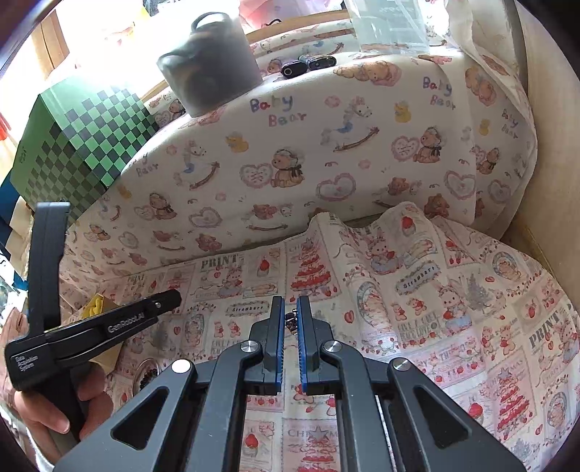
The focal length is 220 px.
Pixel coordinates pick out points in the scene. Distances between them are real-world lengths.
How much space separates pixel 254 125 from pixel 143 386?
0.28m

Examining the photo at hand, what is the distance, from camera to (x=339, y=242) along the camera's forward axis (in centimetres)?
17.5

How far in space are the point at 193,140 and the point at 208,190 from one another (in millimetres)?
51

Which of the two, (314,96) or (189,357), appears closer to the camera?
(314,96)

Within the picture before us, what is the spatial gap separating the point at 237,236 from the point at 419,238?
18.4cm

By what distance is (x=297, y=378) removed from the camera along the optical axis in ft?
0.47

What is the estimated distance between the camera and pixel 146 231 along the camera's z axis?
0.23 metres

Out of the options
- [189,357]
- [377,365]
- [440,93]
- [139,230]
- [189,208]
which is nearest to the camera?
[377,365]

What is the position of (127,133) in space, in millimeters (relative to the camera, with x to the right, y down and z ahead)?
(-180, -123, 174)

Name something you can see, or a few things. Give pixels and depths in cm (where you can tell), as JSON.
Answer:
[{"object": "small silvery trinket", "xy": [290, 321]}, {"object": "strawberry-print cloth", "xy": [416, 309], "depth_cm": 14.8}, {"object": "bear-print padded wall", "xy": [326, 163], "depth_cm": 17.6}]

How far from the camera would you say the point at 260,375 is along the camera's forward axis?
2.58 inches

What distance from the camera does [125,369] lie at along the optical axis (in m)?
0.19

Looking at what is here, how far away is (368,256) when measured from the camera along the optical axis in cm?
18.7

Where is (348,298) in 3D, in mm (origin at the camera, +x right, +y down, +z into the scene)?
(42, 39, 155)

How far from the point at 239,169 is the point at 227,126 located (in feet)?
0.13

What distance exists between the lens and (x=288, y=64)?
0.427 feet

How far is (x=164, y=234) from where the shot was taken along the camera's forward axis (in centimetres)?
23.5

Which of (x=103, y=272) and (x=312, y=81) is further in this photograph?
(x=103, y=272)
